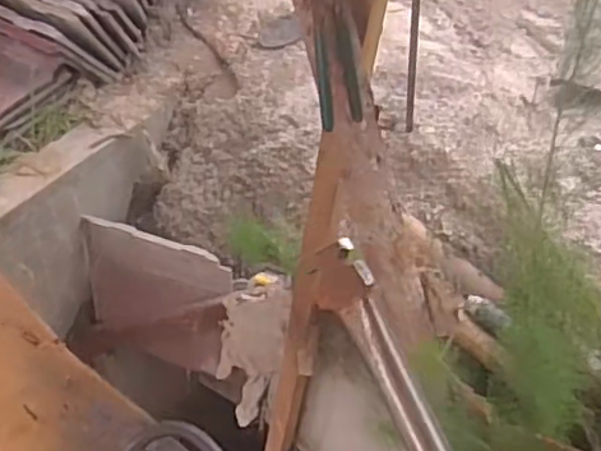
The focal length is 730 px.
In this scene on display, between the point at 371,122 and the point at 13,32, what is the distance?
3.869 feet

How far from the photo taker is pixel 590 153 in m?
1.510

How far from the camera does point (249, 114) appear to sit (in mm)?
1671

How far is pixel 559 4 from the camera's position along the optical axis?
7.093 feet

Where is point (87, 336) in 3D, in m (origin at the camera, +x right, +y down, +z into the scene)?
(-0.532, 0.275, 1.817)

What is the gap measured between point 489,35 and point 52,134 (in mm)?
1168

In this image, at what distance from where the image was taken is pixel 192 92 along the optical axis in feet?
5.740

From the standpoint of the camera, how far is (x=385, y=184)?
909mm

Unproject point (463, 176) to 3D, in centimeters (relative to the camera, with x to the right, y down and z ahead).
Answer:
(30.7, -9.3, 141.0)

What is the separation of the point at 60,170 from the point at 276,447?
73.9 centimetres

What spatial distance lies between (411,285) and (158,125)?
93.3cm

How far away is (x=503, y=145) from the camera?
60.52 inches

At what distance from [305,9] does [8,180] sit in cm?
99.7

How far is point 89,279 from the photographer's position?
5.762 feet

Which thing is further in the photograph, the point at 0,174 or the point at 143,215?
the point at 143,215

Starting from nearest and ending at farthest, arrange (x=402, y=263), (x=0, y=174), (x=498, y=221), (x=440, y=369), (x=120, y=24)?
(x=402, y=263) < (x=440, y=369) < (x=498, y=221) < (x=0, y=174) < (x=120, y=24)

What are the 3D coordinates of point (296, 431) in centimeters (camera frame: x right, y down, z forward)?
(-1.1, 42.1, 154.2)

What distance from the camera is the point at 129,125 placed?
1.656 meters

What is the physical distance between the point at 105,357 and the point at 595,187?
119.6 centimetres

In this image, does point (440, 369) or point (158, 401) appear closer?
point (440, 369)

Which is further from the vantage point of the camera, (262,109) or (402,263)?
(262,109)

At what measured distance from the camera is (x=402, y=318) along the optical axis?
3.371 feet

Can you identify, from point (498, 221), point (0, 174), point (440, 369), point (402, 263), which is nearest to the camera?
point (402, 263)
